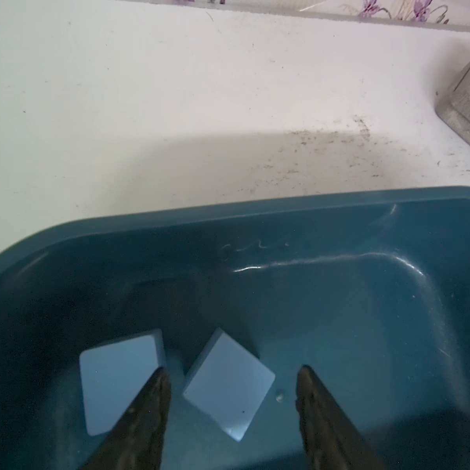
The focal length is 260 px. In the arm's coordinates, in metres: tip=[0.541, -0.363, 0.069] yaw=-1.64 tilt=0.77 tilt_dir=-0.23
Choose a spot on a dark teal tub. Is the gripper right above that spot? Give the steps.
Dark teal tub: at (418, 291)
Where the gripper would land: (227, 368)
Offset right in the image: about 0.125 m
Offset up in the image: about 0.034 m
Image right, in the arm's axes = (cos(yaw), sin(yaw)) = (cos(-1.64), sin(-1.64)) = (-0.069, -0.998)
Image up, in the arm's axes = (-sin(yaw), cos(yaw)) = (0.998, -0.069)
Move = offset right * image right + offset up * image up = 0.125 * (-0.069, -0.998) + 0.034 * (0.998, -0.069) = (0.025, -0.127) m
New position = tip + move = (0.541, -0.363) + (0.025, -0.127) = (0.566, -0.490) m
Length of the move = sqrt(0.025^2 + (-0.127)^2) = 0.129 m
Lined up (within 0.02 m)? 0.129 >= 0.02, so no
